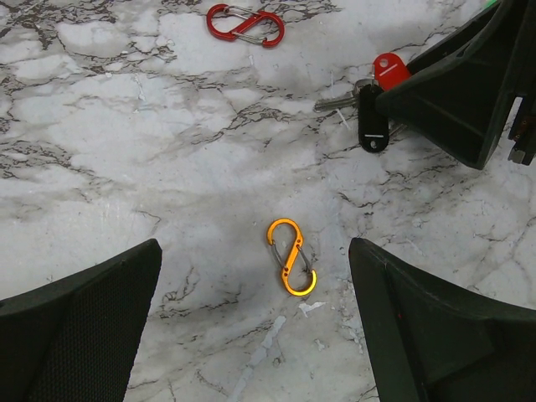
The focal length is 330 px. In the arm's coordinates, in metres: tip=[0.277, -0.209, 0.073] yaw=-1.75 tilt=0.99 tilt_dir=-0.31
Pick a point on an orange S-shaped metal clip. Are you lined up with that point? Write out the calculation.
Orange S-shaped metal clip: pixel (296, 250)
Going straight down, the gripper lands at: (240, 244)
Gap right in the image ≈ 0.035 m
Gap up in the image ≈ -0.004 m
Image right, in the arm's axes = (cos(yaw), sin(yaw)) = (cos(-1.75), sin(-1.75)) = (-0.178, -0.984)
Image up, in the arm's axes = (-sin(yaw), cos(yaw)) = (0.984, -0.178)
Move = gap right · image right + gap up · image up = 0.035 · (-0.178, -0.984) + (-0.004) · (0.984, -0.178) = (-0.010, -0.034) m
Target = tip + move = (0.277, -0.209) + (-0.010, -0.034) = (0.267, -0.243) m
Length of the move = √((-0.010)² + (-0.034)²) = 0.035 m
Lined up (within 0.02 m)? 0.035 ≥ 0.02, so no
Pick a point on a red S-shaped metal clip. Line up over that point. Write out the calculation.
Red S-shaped metal clip: pixel (257, 16)
Going straight down, the gripper lands at: (240, 244)
Gap right in the image ≈ 0.009 m
Gap up in the image ≈ 0.150 m
Image right, in the arm's axes = (cos(yaw), sin(yaw)) = (cos(-1.75), sin(-1.75)) = (-0.178, -0.984)
Image up, in the arm's axes = (-sin(yaw), cos(yaw)) = (0.984, -0.178)
Move = gap right · image right + gap up · image up = 0.009 · (-0.178, -0.984) + 0.150 · (0.984, -0.178) = (0.146, -0.036) m
Target = tip + move = (0.277, -0.209) + (0.146, -0.036) = (0.423, -0.245) m
Length of the move = √(0.146² + (-0.036)²) = 0.150 m
Lined up already (within 0.02 m)? 0.150 ≥ 0.02, so no
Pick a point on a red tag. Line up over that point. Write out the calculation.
Red tag: pixel (391, 71)
Going straight down, the gripper lands at: (240, 244)
Gap right in the image ≈ 0.104 m
Gap up in the image ≈ 0.120 m
Image right, in the arm's axes = (cos(yaw), sin(yaw)) = (cos(-1.75), sin(-1.75)) = (-0.178, -0.984)
Image up, in the arm's axes = (-sin(yaw), cos(yaw)) = (0.984, -0.178)
Move = gap right · image right + gap up · image up = 0.104 · (-0.178, -0.984) + 0.120 · (0.984, -0.178) = (0.100, -0.124) m
Target = tip + move = (0.277, -0.209) + (0.100, -0.124) = (0.377, -0.333) m
Length of the move = √(0.100² + (-0.124)²) = 0.159 m
Lined up already (within 0.02 m)? 0.159 ≥ 0.02, so no
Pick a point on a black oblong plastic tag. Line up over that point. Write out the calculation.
Black oblong plastic tag: pixel (373, 134)
Going straight down, the gripper lands at: (240, 244)
Gap right in the image ≈ 0.091 m
Gap up in the image ≈ 0.074 m
Image right, in the arm's axes = (cos(yaw), sin(yaw)) = (cos(-1.75), sin(-1.75)) = (-0.178, -0.984)
Image up, in the arm's axes = (-sin(yaw), cos(yaw)) = (0.984, -0.178)
Move = gap right · image right + gap up · image up = 0.091 · (-0.178, -0.984) + 0.074 · (0.984, -0.178) = (0.057, -0.103) m
Target = tip + move = (0.277, -0.209) + (0.057, -0.103) = (0.334, -0.312) m
Length of the move = √(0.057² + (-0.103)²) = 0.118 m
Lined up already (within 0.02 m)? 0.118 ≥ 0.02, so no
